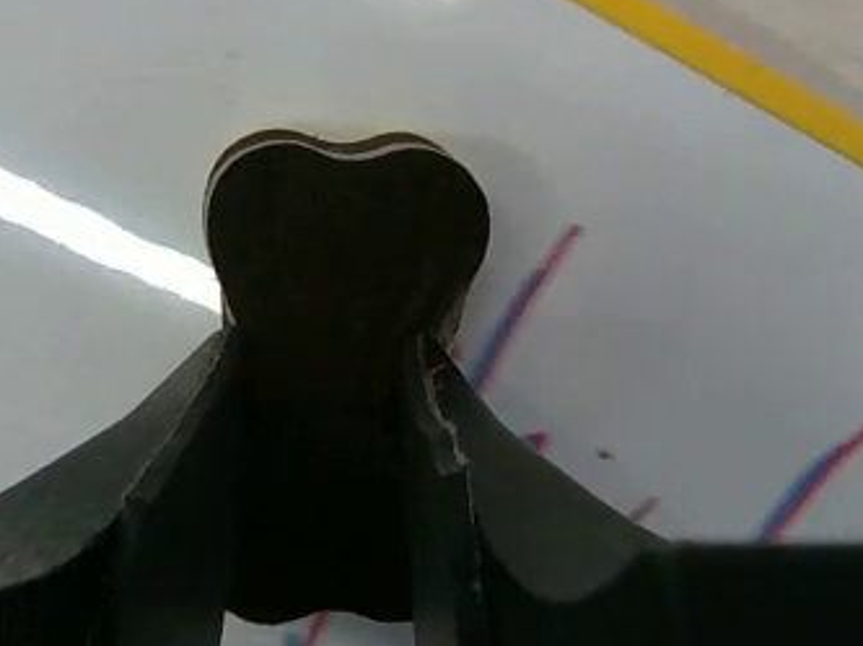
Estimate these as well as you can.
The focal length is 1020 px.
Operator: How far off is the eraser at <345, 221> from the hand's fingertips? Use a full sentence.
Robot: The straight-line distance between the gripper tips and the eraser at <345, 221> is 2.3 centimetres.
